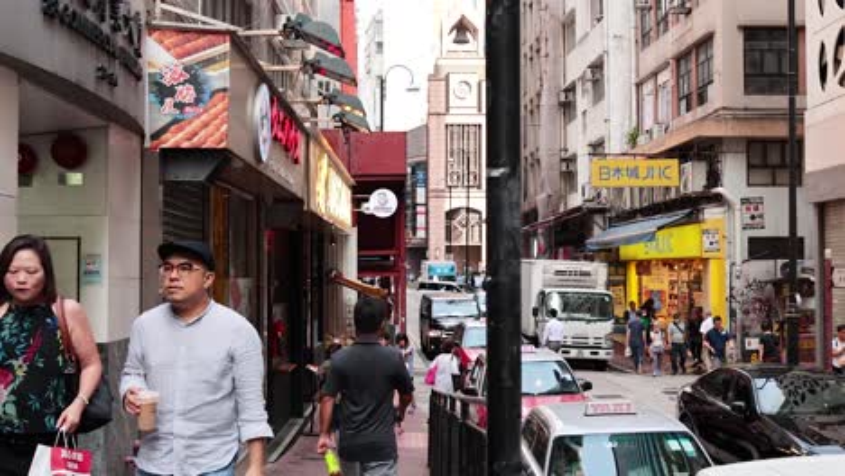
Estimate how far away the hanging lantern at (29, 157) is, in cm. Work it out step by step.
Edge pixels: (27, 143), (27, 175)
Actual size ≈ 25.3 cm
Size in the image = 175 − 143 = 32 px
Focal length ≈ 1070 px
Distance from the camera = focal length × actual size / size in the image = 1070 × 25.3 / 32 = 846.0 cm
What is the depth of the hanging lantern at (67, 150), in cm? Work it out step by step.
Edge pixels: (50, 150), (89, 150)
Actual size ≈ 30.8 cm
Size in the image = 89 − 50 = 39 px
Distance from the camera = focal length × actual size / size in the image = 1070 × 30.8 / 39 = 845.0 cm
